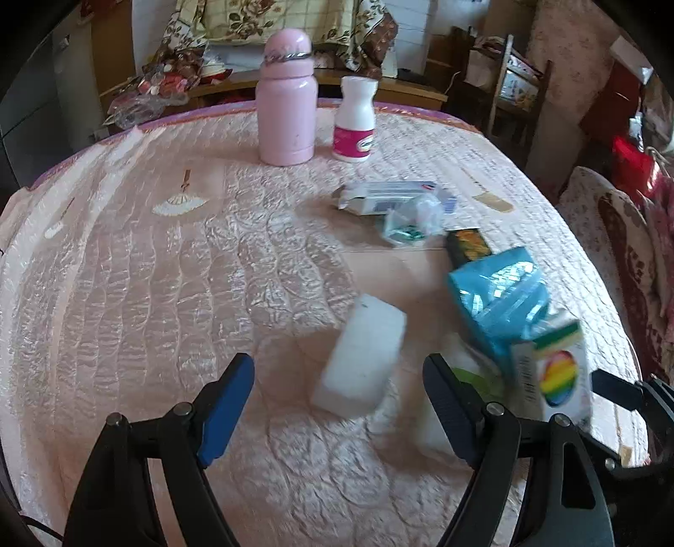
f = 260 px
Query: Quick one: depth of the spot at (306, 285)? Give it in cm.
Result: I'd estimate 18.6 centimetres.
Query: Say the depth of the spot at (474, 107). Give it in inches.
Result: Depth: 38.7 inches.
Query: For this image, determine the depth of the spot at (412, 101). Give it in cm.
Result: Depth: 103.4 centimetres.
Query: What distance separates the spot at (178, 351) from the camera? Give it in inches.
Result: It's roughly 5.8 inches from the lens.
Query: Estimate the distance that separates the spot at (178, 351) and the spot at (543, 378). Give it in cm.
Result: Approximately 22.6 centimetres.
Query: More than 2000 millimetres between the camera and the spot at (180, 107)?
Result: no
